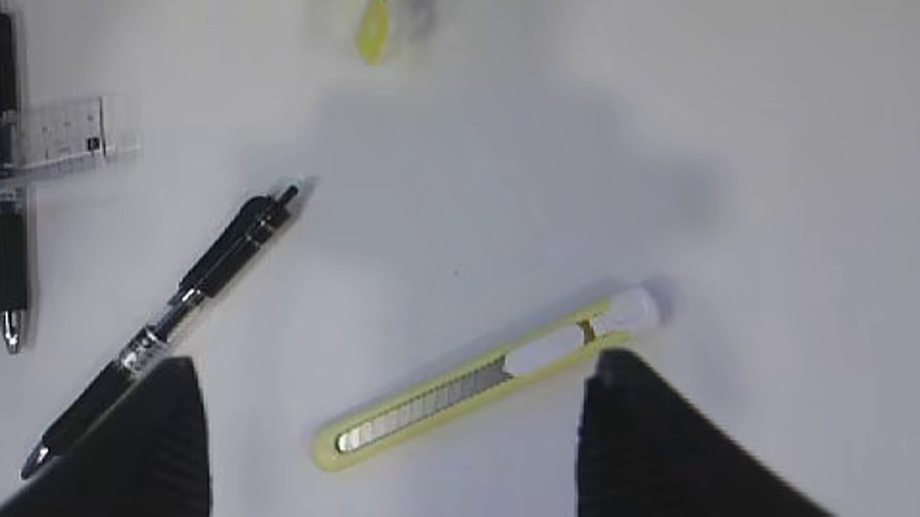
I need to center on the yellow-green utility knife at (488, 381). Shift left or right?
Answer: right
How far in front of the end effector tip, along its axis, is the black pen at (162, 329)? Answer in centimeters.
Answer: 19.8
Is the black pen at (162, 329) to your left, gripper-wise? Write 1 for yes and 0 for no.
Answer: 1
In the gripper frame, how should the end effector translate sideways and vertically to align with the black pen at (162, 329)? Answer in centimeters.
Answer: left 7.9, then down 12.1
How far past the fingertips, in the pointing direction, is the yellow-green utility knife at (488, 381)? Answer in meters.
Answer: 0.159
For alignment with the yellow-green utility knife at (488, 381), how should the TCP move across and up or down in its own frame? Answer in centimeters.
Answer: right 3.7, then down 11.8
